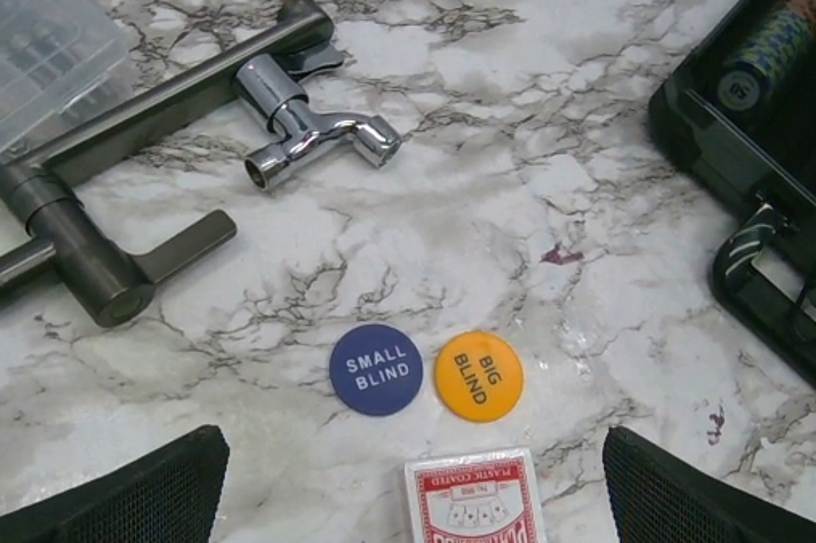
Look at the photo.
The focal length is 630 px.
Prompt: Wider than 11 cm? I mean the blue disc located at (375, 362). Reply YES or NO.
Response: NO

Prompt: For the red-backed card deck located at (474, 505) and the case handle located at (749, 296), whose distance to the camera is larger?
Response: The case handle

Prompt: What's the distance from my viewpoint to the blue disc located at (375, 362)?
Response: 32.3 cm

